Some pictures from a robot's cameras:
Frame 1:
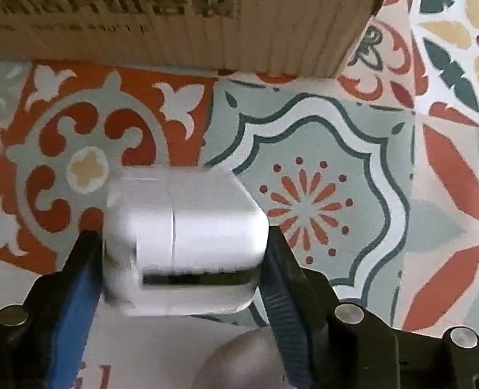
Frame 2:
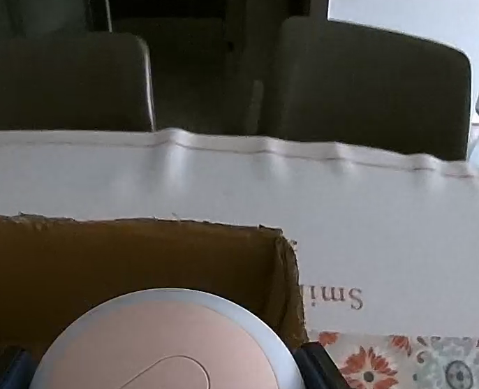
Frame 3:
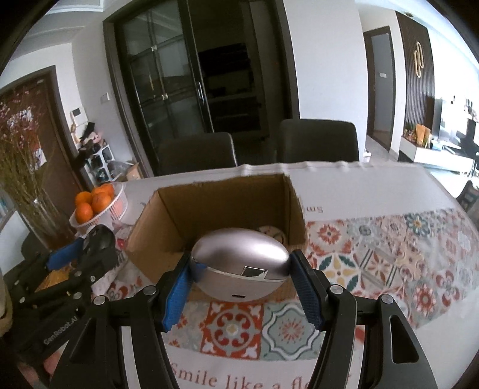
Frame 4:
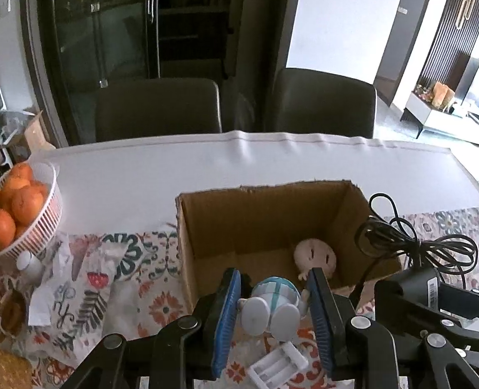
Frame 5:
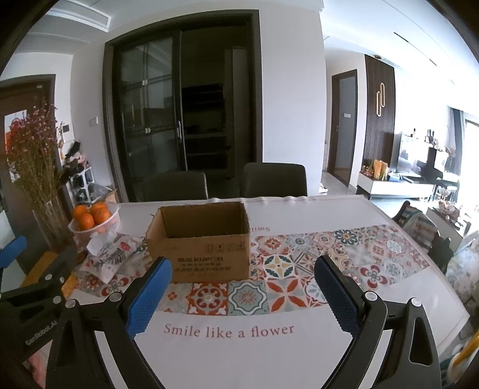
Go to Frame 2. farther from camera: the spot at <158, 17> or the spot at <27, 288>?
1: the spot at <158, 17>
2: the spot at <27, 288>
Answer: 1
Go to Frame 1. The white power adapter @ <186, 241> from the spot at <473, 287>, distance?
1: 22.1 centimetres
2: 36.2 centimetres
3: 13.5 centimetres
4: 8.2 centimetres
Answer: 3
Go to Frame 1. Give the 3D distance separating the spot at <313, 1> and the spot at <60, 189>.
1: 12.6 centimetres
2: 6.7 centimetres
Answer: 1
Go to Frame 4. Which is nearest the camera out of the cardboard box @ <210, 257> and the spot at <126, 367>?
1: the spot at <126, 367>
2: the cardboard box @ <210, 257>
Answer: 1
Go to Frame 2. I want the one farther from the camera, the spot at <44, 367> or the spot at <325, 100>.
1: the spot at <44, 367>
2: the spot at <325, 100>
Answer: 2
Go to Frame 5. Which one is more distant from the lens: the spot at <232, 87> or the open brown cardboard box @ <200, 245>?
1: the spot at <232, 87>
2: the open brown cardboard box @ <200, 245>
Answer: 1
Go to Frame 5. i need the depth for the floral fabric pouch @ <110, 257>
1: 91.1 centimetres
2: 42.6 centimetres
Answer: 2
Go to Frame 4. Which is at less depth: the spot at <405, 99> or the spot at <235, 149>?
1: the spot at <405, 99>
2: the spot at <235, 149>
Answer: 2
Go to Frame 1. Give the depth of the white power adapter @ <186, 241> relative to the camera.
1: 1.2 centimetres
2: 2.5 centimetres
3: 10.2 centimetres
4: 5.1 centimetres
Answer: 3
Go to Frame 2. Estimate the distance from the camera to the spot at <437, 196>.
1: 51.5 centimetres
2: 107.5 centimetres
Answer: 1
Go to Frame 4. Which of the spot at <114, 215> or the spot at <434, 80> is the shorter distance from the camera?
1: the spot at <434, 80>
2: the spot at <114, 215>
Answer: 2
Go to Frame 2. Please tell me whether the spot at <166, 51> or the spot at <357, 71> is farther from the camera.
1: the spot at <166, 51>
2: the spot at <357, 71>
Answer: 1
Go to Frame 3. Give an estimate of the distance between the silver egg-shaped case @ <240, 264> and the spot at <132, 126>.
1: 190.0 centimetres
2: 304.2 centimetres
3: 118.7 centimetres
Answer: 1
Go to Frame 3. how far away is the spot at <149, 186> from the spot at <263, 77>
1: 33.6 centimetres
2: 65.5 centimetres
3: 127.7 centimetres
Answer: 3
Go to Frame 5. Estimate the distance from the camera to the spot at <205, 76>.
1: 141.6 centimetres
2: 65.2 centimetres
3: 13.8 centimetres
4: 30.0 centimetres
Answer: 1
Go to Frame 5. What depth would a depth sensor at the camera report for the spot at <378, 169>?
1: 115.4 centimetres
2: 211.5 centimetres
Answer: 2
